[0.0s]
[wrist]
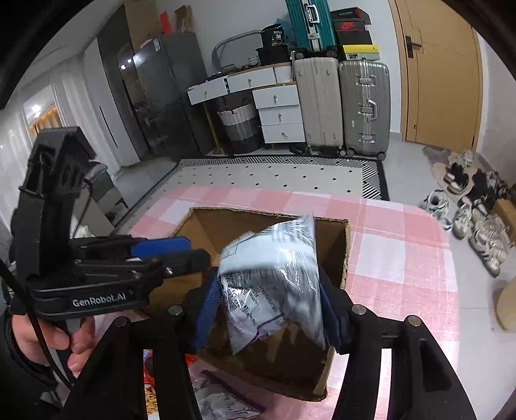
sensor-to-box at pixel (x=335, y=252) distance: 7.9 inches.
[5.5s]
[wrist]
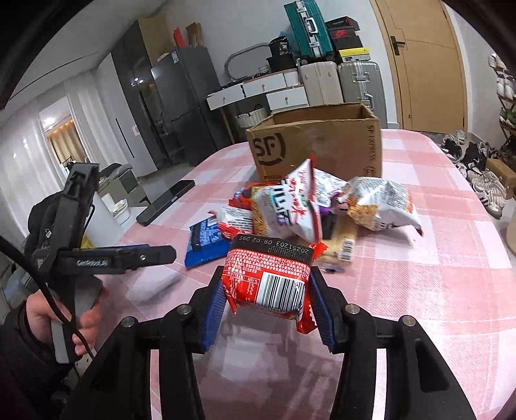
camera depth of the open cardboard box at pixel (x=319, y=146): 9.9 inches.
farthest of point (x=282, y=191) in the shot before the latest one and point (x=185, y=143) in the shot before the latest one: Point (x=185, y=143) in the shot before the latest one.
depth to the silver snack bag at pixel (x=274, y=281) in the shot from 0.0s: 3.7 inches.
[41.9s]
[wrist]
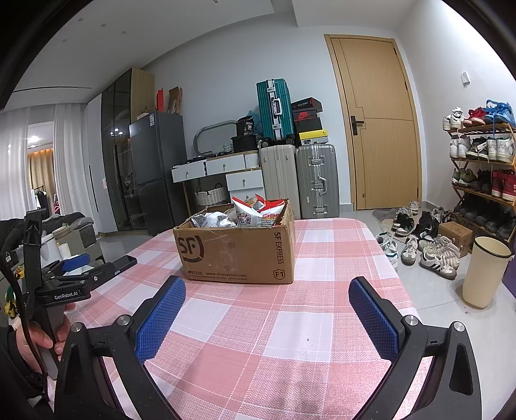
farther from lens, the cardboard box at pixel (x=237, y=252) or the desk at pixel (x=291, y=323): The cardboard box.
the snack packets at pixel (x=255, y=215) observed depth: 11.1 inches.
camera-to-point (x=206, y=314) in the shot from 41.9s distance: 10.0 inches.
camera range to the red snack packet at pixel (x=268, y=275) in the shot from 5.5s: 4.1 inches.
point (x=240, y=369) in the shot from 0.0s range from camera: 7.1 inches.
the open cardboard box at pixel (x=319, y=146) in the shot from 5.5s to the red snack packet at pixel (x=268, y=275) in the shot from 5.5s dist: 8.4 inches.
